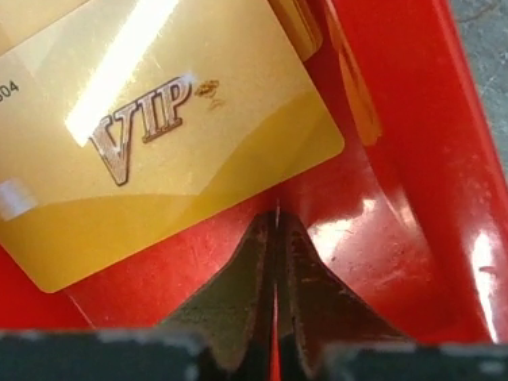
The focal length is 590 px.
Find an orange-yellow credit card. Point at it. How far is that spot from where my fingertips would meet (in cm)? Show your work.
Where the fingertips would meet: pixel (277, 228), depth ≈ 14.9 cm
Orange-yellow credit card: pixel (146, 114), depth ≈ 12.8 cm
Ahead = object depth − fingertip depth = 12.8 − 14.9 = -2.1 cm
Right of the fingertips ≈ -2.8 cm
Down from the fingertips ≈ -2.8 cm
Total distance = √(ahead² + right² + down²) = √((-2.1)² + (-2.8)² + (-2.8)²) = 4.5 cm
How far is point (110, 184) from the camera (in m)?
0.135
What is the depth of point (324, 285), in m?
0.097
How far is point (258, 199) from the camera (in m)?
0.147
